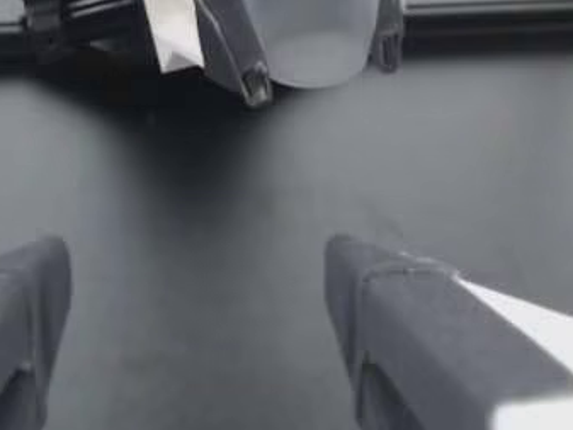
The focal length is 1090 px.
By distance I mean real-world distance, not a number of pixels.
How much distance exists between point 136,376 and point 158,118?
0.202 meters

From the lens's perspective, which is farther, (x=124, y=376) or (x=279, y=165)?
(x=279, y=165)

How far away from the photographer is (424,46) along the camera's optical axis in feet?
2.174

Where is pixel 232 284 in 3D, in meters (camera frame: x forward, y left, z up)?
(0.477, 0.024, -0.031)

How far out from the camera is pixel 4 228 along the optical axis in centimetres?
51.0

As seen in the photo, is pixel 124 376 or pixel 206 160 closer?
pixel 124 376

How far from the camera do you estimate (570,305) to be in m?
0.467

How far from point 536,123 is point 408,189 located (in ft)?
0.316

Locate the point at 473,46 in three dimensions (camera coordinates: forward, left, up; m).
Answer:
(0.662, -0.112, 0.102)

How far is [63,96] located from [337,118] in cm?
15.7

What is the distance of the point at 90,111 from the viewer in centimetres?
60.2

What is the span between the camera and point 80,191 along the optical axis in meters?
0.536

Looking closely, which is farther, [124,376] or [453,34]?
[453,34]

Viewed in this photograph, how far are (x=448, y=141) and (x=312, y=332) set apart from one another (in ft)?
0.547

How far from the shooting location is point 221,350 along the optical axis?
0.443 meters

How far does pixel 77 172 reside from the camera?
55.0 cm

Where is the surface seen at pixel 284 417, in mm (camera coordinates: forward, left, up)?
(414, 1, -77)

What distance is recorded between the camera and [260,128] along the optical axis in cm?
58.5

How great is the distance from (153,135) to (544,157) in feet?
0.668

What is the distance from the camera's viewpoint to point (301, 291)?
47.4 centimetres

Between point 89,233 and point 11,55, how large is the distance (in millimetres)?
190
